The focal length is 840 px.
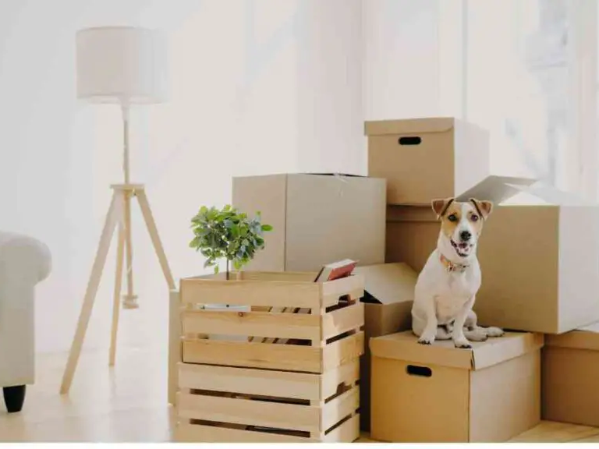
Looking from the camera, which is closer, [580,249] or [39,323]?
[580,249]

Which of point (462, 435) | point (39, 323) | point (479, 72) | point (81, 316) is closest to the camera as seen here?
point (462, 435)

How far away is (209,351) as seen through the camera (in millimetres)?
2222

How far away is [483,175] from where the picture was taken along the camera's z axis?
9.73 ft

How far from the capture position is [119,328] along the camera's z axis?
4092 millimetres

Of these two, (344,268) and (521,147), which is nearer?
(344,268)

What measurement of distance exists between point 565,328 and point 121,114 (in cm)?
242

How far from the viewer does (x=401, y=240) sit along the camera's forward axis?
9.44ft

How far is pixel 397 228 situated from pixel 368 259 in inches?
8.5

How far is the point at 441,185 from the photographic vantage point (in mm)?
2747

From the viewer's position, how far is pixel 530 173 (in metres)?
4.20

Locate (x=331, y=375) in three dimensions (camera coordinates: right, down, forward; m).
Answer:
(0.08, 0.40, 2.19)

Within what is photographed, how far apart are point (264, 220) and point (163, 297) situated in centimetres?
178

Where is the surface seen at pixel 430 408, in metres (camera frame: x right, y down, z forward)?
(0.36, 0.50, 2.28)

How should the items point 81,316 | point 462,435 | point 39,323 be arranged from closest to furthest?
point 462,435
point 81,316
point 39,323

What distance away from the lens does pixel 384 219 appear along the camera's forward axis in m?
2.80

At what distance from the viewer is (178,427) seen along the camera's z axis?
88.6 inches

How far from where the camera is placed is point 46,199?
12.6ft

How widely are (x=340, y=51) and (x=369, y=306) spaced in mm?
2866

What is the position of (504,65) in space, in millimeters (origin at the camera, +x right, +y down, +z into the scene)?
(1060, -826, 4347)

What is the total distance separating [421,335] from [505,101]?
2.30 m

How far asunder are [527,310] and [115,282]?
1.93 metres
